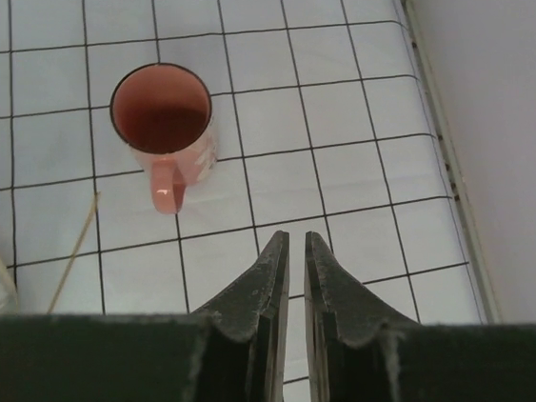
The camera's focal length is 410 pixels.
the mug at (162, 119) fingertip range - 325 millimetres
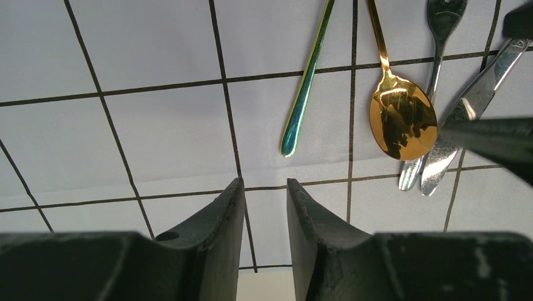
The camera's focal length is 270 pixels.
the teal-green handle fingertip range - 48 millimetres
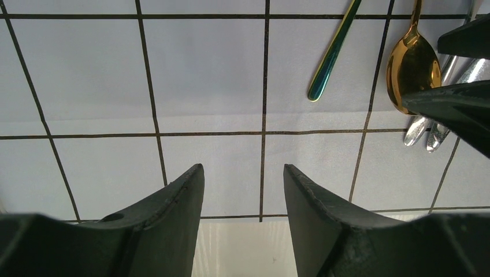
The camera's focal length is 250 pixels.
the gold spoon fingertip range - 135 millimetres
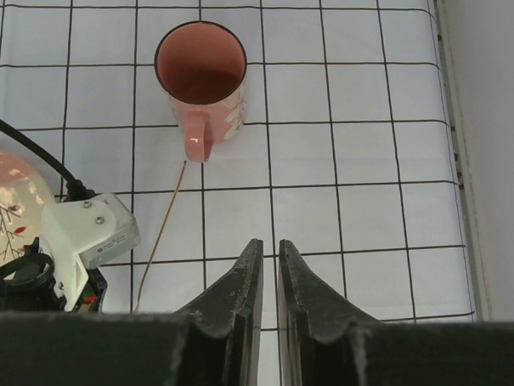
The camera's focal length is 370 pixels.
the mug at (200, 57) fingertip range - 305 millimetres
